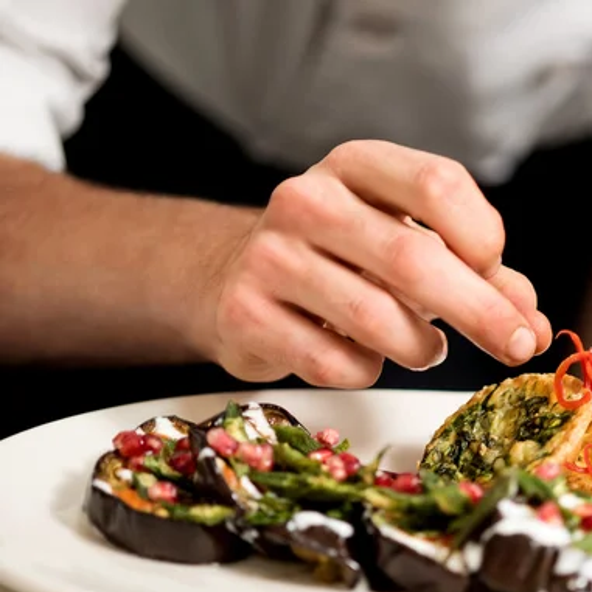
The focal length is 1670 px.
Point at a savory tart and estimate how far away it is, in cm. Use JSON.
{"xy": [508, 429], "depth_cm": 58.3}
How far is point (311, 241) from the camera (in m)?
0.558
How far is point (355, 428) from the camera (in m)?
0.639
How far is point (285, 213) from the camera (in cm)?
55.9
